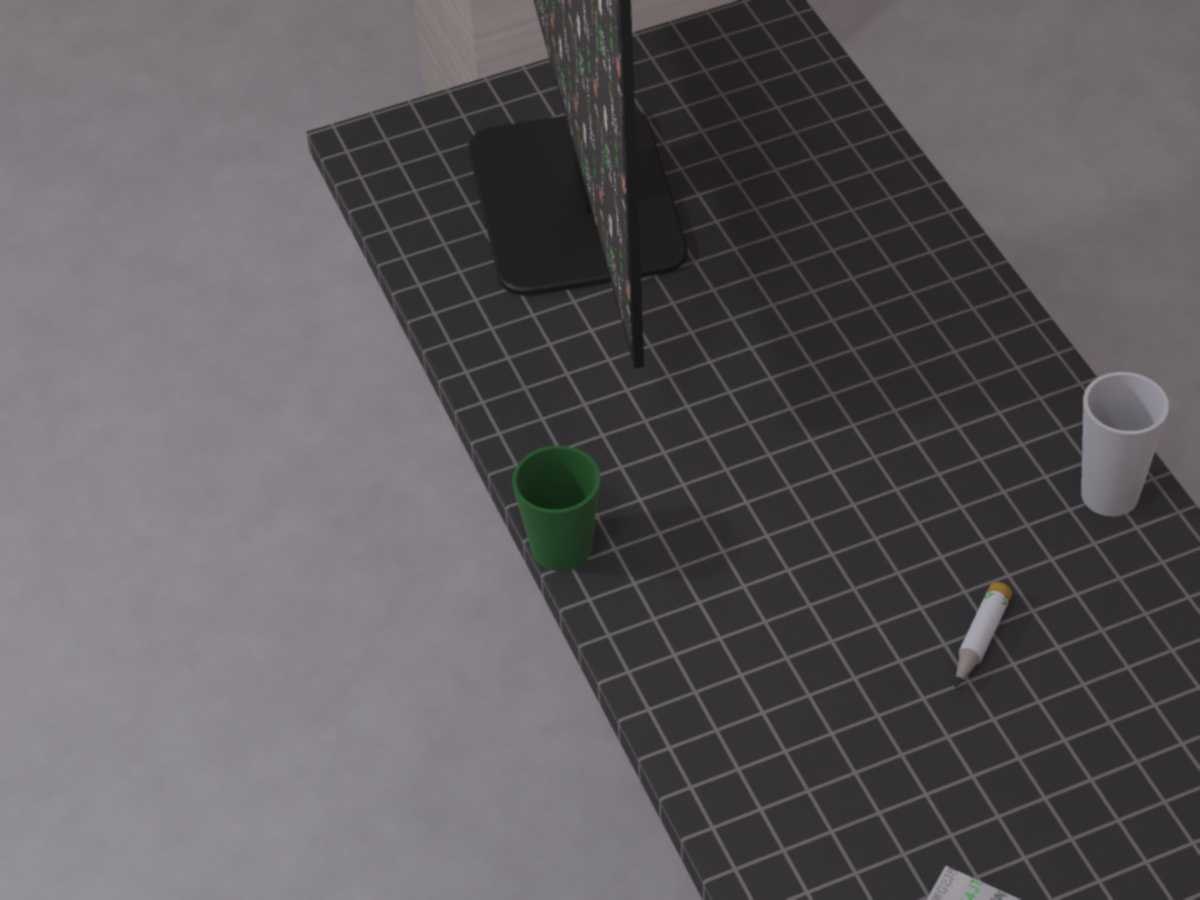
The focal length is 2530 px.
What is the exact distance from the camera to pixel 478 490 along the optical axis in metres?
2.933

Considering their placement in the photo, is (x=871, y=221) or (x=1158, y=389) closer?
(x=1158, y=389)

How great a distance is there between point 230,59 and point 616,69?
1.749m

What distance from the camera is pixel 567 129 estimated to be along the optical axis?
2.343 metres

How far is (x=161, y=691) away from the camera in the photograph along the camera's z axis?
2.760 m

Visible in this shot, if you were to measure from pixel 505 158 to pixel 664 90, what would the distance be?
17.9 cm

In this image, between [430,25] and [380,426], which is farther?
[430,25]

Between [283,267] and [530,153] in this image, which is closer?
[530,153]

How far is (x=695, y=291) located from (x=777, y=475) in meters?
0.223

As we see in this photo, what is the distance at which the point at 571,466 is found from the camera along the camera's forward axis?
1.992m

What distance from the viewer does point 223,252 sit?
321.3 centimetres

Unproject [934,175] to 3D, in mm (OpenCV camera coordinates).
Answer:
(304, -250, 2298)

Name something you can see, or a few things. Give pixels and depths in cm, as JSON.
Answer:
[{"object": "monitor", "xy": [551, 183], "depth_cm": 229.6}]

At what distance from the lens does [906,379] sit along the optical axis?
213.3cm

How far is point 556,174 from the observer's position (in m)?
2.303

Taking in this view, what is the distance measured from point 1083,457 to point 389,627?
103.2cm

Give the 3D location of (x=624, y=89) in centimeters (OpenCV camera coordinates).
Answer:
(1.7, -25.7, 180.0)

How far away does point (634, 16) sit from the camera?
3.123m
